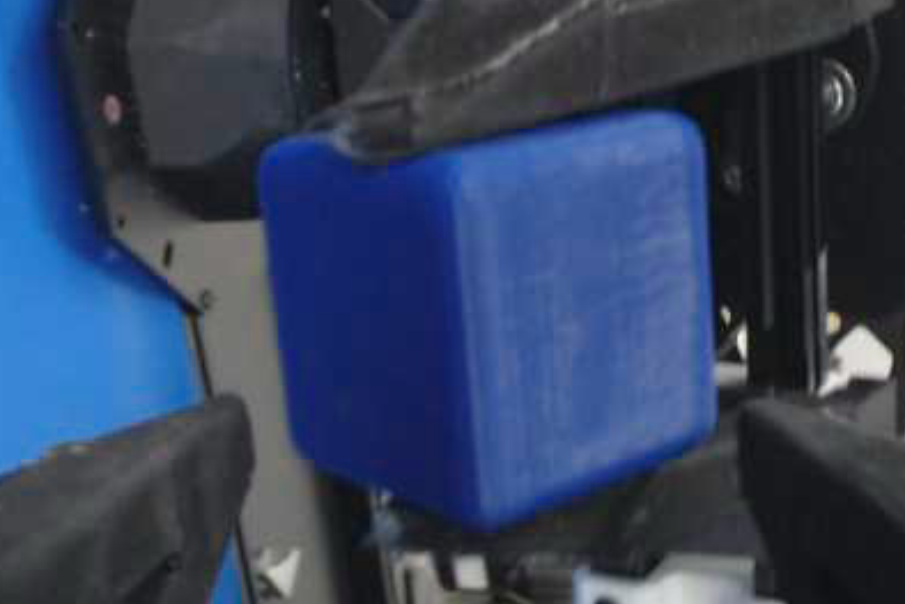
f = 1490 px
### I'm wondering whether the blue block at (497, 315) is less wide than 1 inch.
No

